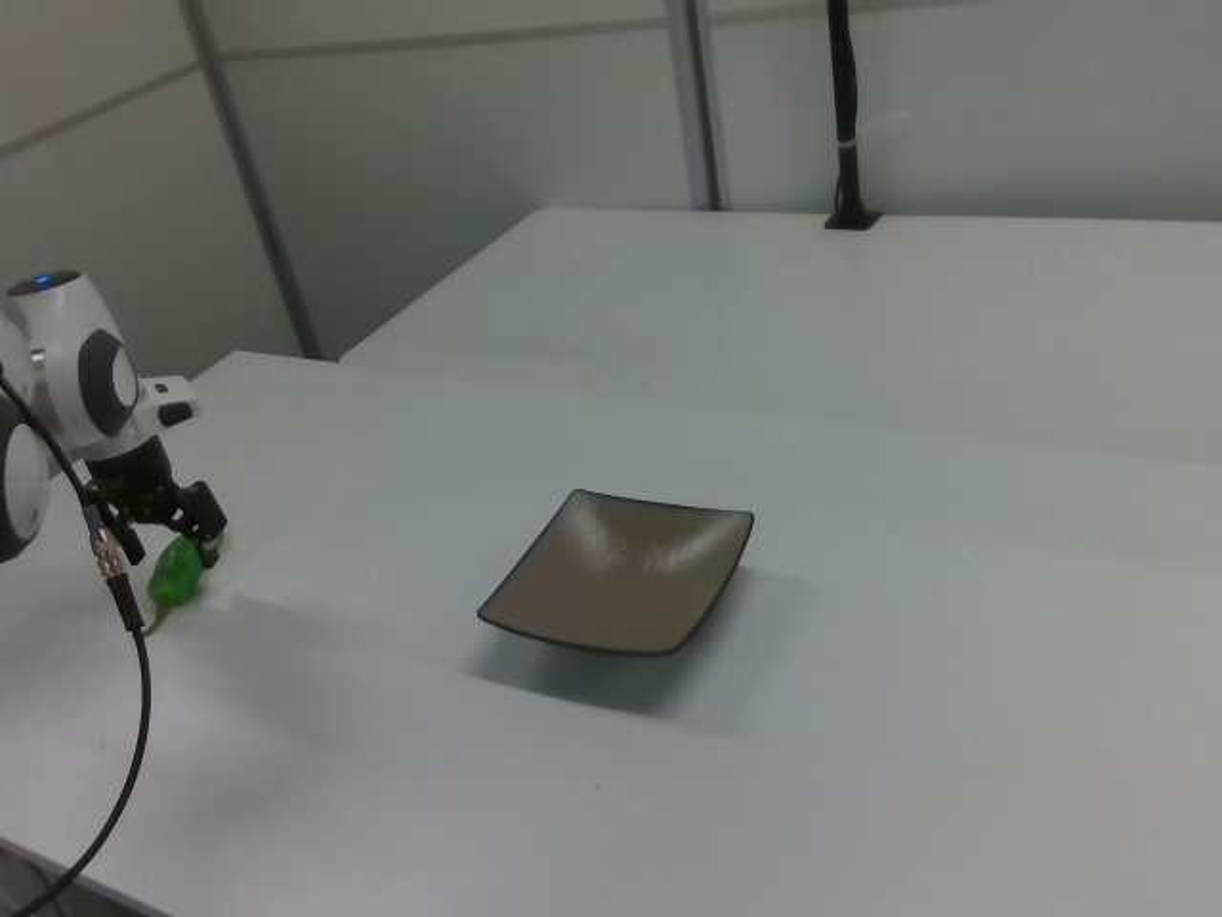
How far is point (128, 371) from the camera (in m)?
1.080
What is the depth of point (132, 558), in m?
1.278
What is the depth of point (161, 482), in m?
1.197
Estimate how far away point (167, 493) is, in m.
1.205
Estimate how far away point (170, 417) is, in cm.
117.1
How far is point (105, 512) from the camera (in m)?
1.269
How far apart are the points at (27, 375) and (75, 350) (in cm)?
22.3
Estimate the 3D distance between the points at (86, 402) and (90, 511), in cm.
26.9
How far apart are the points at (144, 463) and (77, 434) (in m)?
0.150
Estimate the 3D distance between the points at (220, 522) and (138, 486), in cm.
9.5
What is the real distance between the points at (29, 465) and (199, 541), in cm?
57.9
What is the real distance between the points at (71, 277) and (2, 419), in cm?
45.8
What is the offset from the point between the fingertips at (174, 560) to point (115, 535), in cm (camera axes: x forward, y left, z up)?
-2.3, 5.6, 2.9
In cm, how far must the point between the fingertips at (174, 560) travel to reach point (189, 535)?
6.8
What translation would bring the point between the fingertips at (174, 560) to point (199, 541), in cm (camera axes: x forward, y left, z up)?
-4.7, -4.4, 2.4
